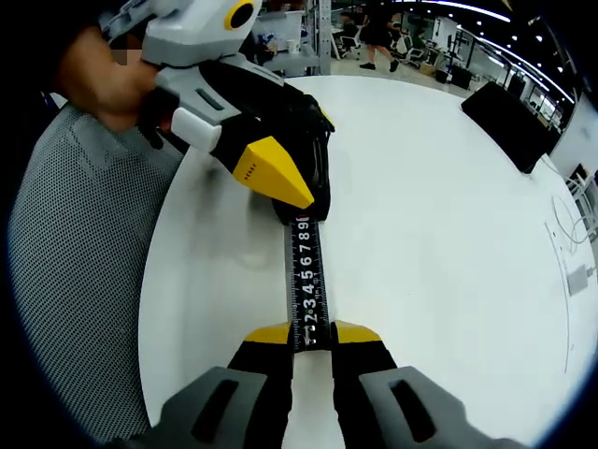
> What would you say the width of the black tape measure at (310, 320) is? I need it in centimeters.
2.4
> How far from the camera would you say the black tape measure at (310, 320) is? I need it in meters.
0.113
